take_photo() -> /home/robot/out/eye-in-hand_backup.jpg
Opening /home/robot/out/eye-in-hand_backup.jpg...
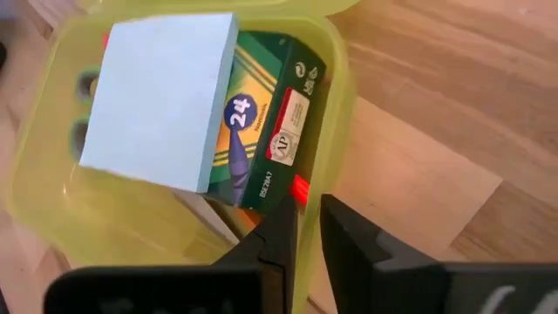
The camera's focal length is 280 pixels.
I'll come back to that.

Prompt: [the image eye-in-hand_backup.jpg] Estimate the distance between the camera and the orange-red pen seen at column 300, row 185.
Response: approx. 0.132 m

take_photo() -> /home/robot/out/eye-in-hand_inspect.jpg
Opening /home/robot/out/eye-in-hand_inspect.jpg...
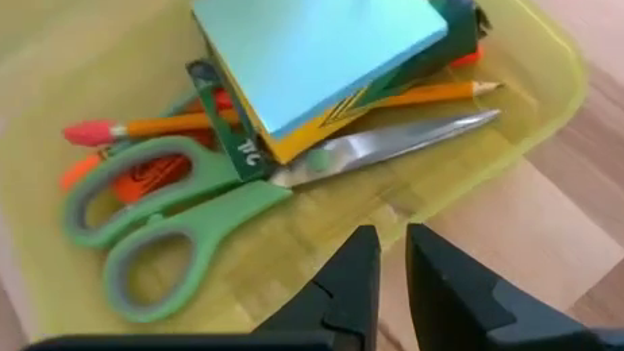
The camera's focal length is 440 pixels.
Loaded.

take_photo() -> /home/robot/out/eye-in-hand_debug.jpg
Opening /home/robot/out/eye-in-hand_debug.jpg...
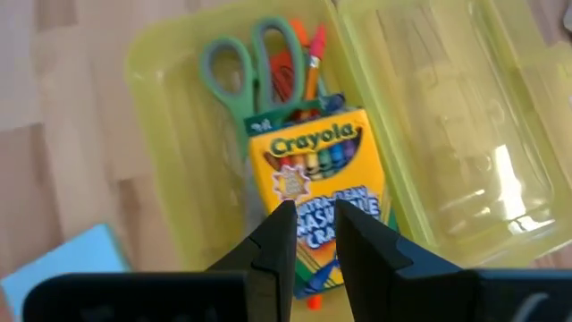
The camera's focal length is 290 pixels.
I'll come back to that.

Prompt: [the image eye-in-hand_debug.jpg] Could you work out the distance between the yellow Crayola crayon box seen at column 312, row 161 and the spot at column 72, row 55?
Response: approx. 0.201 m

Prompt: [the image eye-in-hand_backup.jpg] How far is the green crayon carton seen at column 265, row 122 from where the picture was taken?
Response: approx. 0.116 m

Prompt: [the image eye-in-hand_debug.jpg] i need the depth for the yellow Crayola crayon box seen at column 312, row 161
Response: approx. 0.173 m

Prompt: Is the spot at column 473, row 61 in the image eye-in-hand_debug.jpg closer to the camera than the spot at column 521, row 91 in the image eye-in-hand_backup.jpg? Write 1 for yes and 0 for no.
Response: 0

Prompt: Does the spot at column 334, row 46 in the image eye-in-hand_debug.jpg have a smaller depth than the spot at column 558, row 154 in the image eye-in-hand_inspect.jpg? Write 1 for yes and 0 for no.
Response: 0

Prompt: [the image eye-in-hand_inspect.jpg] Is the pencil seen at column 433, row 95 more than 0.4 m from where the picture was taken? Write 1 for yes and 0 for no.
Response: 0

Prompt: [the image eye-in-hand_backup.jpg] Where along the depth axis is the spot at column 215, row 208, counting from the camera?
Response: approx. 0.162 m

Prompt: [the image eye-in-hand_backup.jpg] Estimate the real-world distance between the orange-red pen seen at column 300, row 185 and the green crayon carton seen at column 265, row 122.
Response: approx. 0.035 m

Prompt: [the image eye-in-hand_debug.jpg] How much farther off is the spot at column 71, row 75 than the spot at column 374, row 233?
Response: approx. 0.140 m

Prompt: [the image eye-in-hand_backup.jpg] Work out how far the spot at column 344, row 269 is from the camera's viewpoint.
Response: approx. 0.075 m

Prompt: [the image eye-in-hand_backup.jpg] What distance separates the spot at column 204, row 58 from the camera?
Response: approx. 0.120 m

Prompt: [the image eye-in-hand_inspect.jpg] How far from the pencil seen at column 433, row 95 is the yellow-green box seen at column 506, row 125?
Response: approx. 0.034 m

